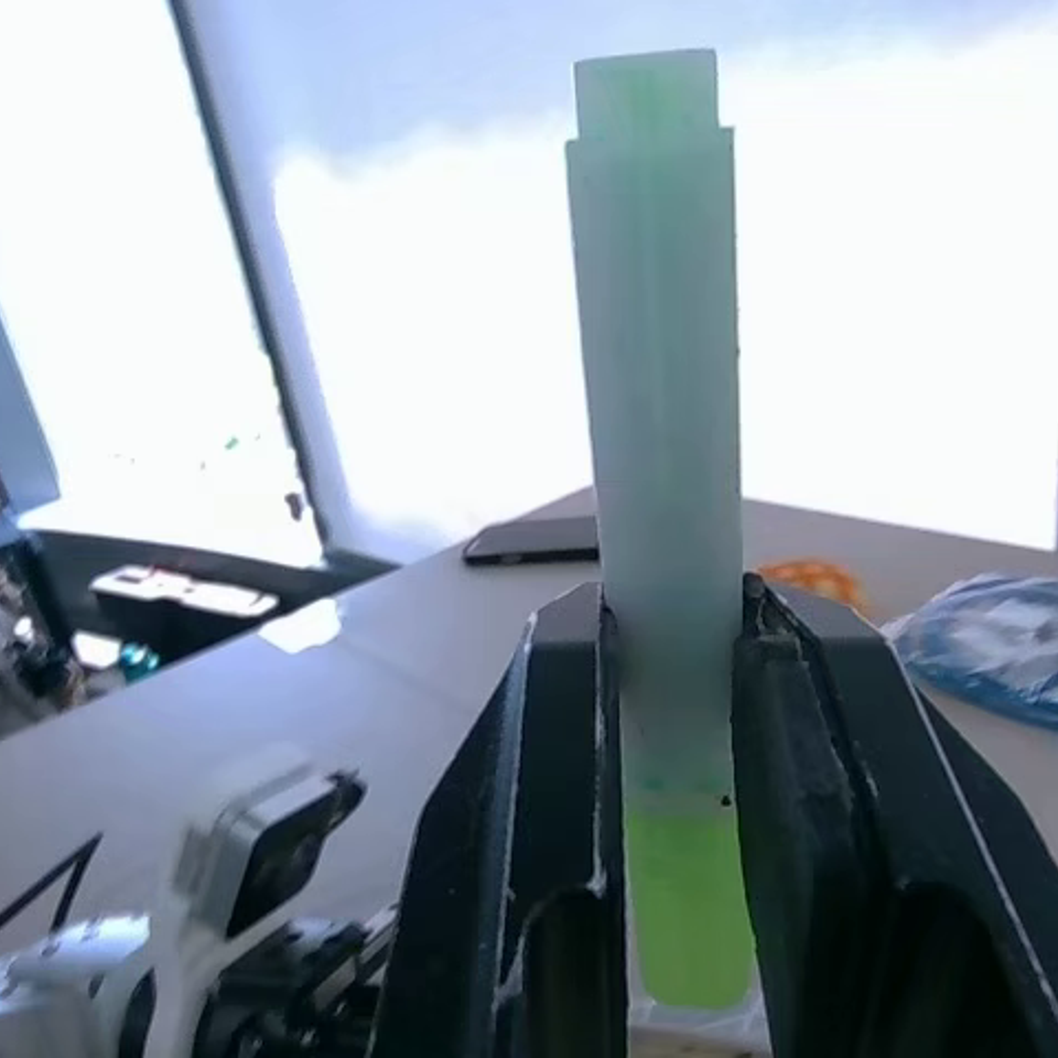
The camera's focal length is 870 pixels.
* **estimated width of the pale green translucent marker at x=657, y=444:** 14 mm.
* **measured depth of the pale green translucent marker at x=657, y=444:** 85 mm.
